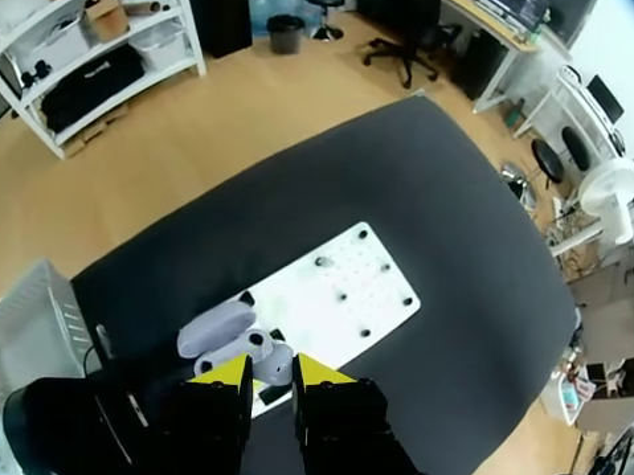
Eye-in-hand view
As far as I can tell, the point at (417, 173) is 49.4 cm from the camera.
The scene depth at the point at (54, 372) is 27.6 cm.
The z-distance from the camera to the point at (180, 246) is 39.1 cm.
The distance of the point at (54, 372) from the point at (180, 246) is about 34.0 cm.
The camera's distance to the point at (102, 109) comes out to 126.5 cm.
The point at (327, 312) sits 37.5 cm from the camera.
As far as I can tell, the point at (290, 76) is 165.6 cm from the camera.
